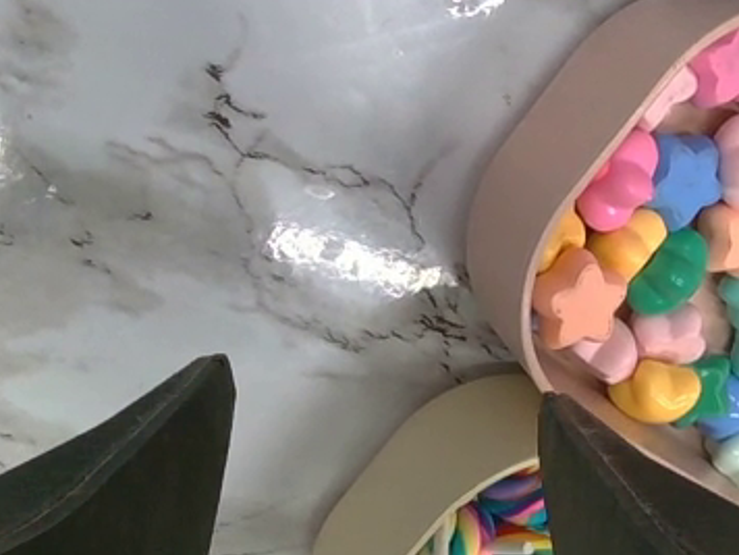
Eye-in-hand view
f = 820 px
Question: How far into the scene is point <127, 248>, counting from the camera in mm?
Answer: ~183 mm.

Question: How far away from the viewer does point <40, 398> sit in mm?
Answer: ~193 mm.

Question: Depth reading at point <663, 379> in mm?
Answer: ~206 mm.

Question: Looking at this photo, is point <474, 148> or point <171, 385> farther from where the picture was taken?
Answer: Point <474, 148>.

